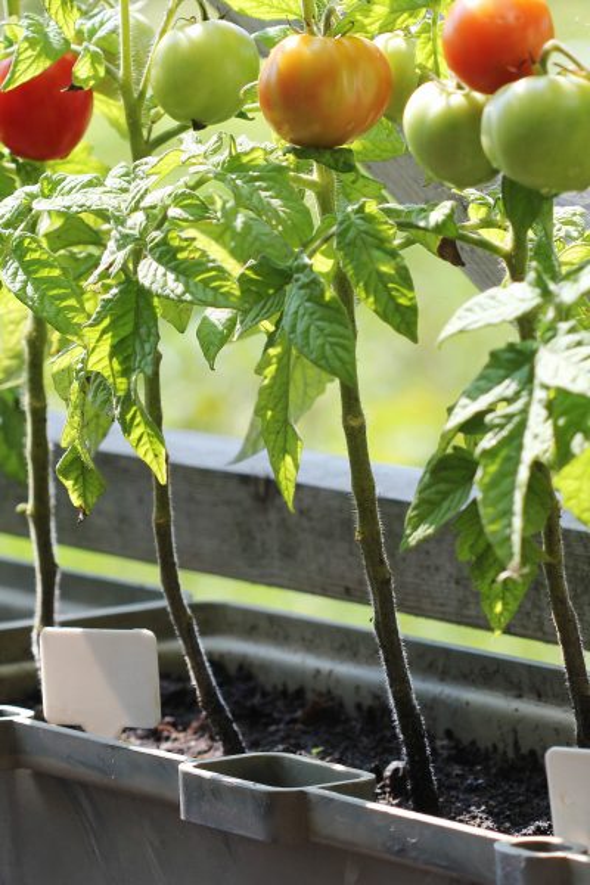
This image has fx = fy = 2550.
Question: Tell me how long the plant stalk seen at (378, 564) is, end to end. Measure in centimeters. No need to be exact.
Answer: I'd put the plant stalk seen at (378, 564) at 36 centimeters.

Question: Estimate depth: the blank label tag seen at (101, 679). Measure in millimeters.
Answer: That's 1466 millimeters.

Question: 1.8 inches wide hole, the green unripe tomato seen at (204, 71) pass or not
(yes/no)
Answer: no

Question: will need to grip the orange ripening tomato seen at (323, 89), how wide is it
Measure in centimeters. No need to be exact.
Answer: Probably around 6 centimeters.

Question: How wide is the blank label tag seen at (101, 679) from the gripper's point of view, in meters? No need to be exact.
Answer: I'd estimate 0.06 meters.

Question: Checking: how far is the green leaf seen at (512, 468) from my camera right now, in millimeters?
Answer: The green leaf seen at (512, 468) sits about 1097 millimeters away.

